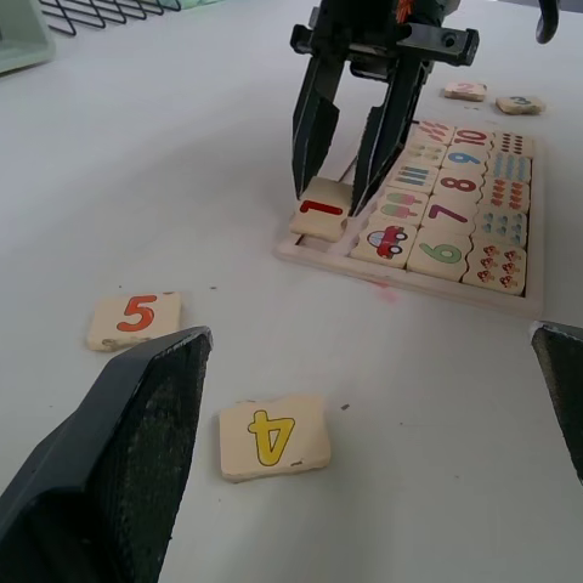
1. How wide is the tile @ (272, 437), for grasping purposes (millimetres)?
~35 mm.
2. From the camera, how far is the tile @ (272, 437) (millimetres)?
~156 mm.
